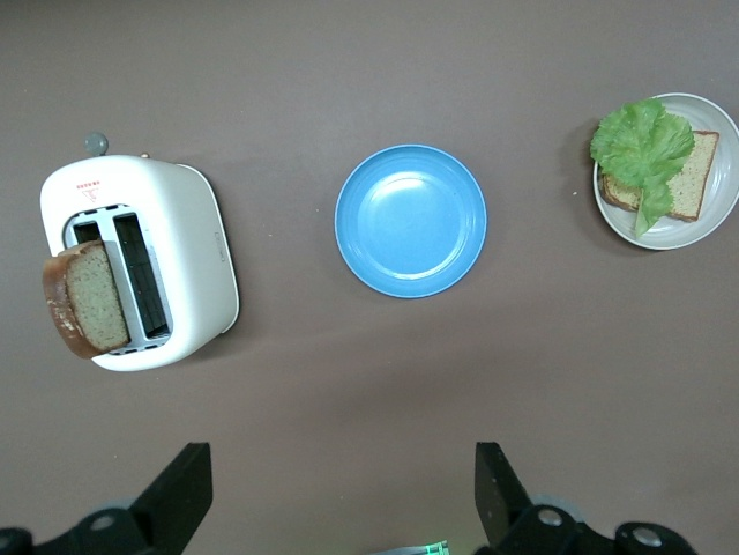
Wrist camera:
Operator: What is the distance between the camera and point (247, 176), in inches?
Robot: approx. 23.5 inches
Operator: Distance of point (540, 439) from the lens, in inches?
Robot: approx. 25.8 inches
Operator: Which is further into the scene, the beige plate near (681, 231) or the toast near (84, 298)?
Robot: the beige plate
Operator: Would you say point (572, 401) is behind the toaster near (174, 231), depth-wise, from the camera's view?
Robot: yes
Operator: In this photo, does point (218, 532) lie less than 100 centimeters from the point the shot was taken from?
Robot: yes
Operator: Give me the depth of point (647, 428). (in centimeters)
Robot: approx. 65.4 centimeters
